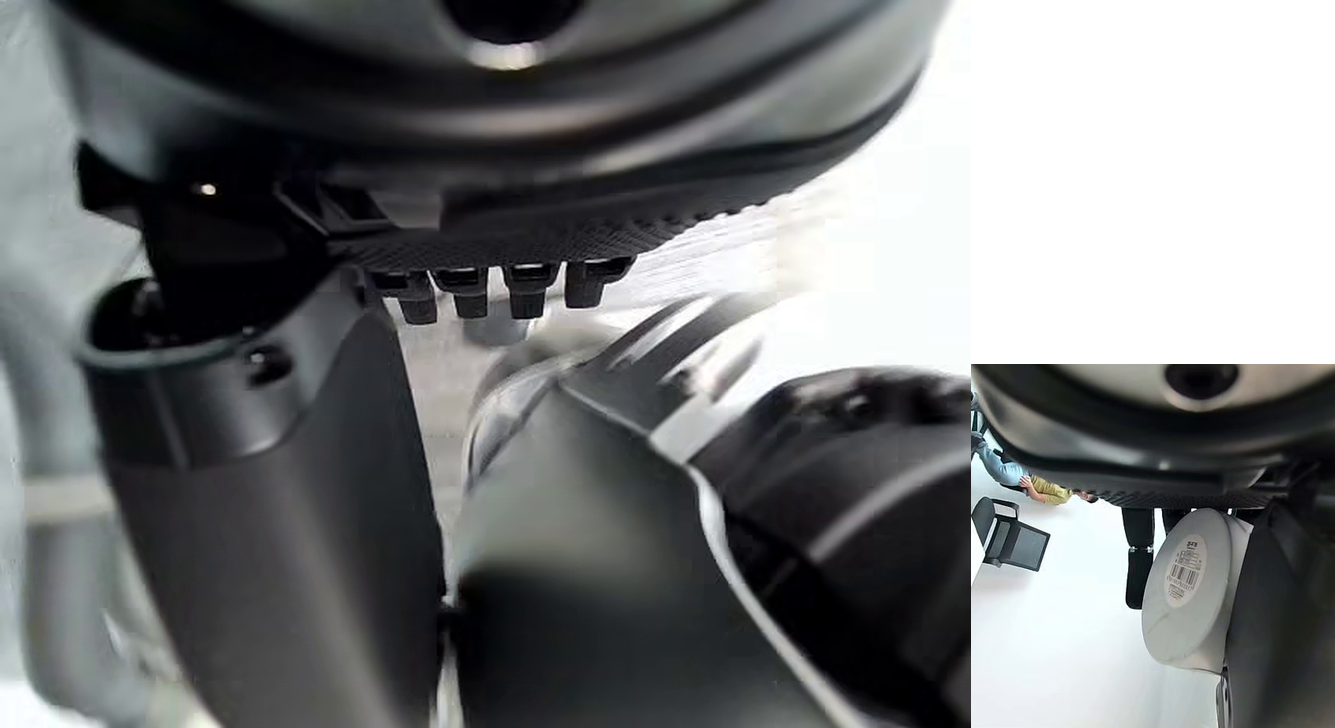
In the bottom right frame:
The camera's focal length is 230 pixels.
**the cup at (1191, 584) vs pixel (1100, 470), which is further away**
cup at (1191, 584)

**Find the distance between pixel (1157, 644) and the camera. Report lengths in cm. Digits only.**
8.6

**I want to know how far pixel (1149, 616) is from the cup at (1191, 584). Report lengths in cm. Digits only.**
2.8

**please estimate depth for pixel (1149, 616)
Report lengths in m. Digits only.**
0.098

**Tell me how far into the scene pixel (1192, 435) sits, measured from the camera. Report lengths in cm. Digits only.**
4.5

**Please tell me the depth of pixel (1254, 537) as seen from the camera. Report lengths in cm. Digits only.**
5.7

